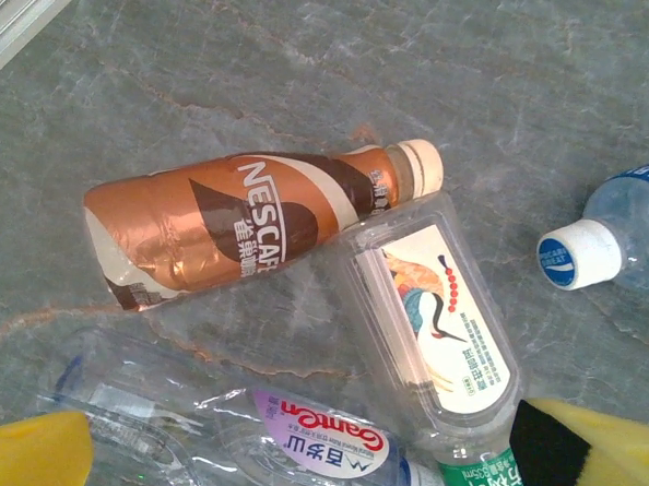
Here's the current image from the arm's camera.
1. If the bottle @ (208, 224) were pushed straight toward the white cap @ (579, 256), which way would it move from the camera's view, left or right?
right
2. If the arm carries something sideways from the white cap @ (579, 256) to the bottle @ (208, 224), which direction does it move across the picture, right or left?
left
